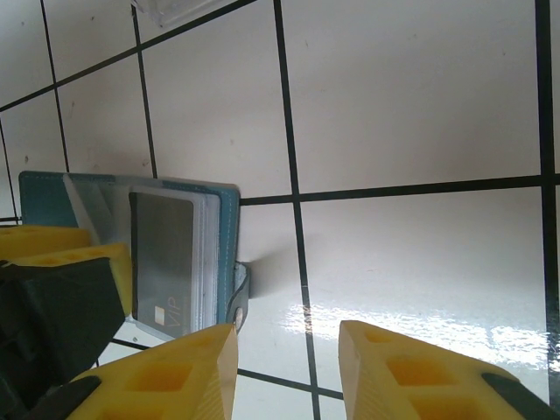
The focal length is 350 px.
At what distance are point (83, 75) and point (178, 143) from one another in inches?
4.17

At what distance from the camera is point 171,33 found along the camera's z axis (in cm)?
19.8

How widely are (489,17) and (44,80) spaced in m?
0.30

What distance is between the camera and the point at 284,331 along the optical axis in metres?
0.18

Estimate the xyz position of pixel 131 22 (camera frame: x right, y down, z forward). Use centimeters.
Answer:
(-9.2, -11.9, 21.3)

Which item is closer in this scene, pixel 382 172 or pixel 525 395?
pixel 525 395

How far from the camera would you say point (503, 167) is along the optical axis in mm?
125

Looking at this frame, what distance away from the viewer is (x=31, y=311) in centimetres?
13.4

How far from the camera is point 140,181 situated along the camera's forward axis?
0.22 meters

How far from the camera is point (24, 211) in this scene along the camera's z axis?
0.967 feet

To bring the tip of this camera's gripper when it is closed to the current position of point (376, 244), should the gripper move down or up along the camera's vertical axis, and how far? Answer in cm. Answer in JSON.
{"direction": "up", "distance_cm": 2.1}

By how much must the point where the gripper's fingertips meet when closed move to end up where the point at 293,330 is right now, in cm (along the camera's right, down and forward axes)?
(0.5, 2.7, 8.8)

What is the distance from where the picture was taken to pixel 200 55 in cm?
18.9

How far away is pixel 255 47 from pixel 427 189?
0.351 feet

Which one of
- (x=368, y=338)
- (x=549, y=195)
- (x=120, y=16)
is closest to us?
(x=368, y=338)

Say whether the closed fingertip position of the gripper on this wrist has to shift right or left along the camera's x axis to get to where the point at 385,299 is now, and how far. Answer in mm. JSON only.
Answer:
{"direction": "right", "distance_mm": 45}

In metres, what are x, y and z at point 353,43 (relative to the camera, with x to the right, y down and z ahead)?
(0.031, -0.073, 0.147)

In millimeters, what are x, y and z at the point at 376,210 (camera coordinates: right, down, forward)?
(42, -1, 151)

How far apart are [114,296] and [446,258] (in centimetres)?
15.1

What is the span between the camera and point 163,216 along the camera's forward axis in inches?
8.09

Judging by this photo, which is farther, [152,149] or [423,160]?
[152,149]

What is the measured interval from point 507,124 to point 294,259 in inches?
4.19

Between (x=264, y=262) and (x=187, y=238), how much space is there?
4.9 centimetres

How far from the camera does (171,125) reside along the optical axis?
8.13 inches

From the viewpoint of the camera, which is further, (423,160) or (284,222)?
(284,222)

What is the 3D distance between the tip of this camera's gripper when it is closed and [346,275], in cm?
7.5

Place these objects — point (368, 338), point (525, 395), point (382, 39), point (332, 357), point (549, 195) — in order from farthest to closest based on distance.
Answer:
1. point (332, 357)
2. point (382, 39)
3. point (549, 195)
4. point (368, 338)
5. point (525, 395)
